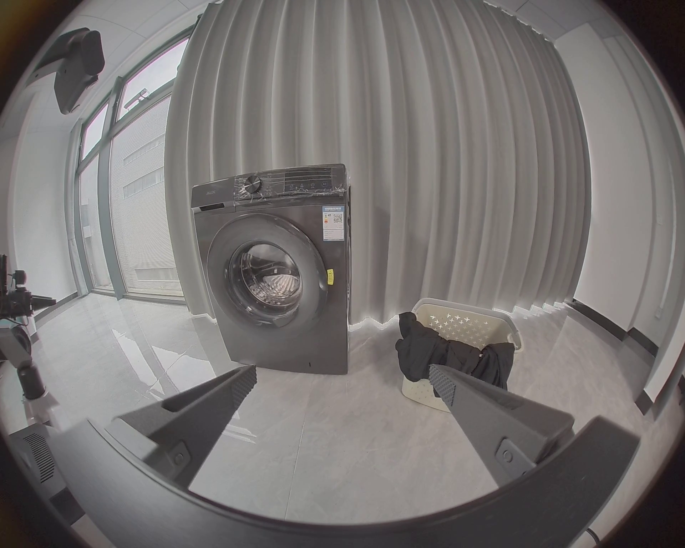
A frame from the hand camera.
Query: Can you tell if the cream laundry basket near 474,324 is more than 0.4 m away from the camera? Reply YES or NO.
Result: YES
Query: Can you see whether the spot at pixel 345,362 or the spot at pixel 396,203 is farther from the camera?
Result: The spot at pixel 396,203, I'd say.
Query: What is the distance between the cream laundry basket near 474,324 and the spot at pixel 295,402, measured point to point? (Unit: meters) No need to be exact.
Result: I get 0.78 m.
